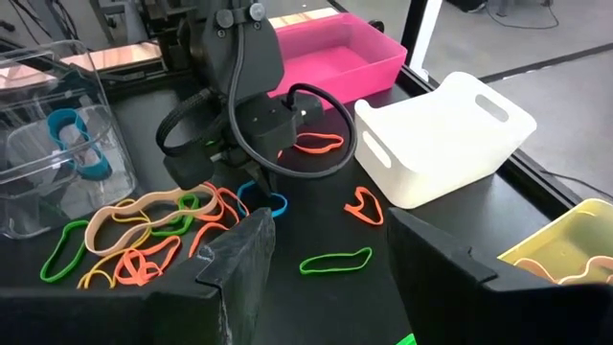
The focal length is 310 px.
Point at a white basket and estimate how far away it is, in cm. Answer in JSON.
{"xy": [435, 143], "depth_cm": 45.6}
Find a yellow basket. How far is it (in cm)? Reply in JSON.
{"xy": [576, 239], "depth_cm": 34.2}
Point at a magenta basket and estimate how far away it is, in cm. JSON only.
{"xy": [343, 57], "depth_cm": 62.2}
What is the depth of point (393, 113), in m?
0.432
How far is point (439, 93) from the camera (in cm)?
45.0
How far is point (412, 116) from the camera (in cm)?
44.8
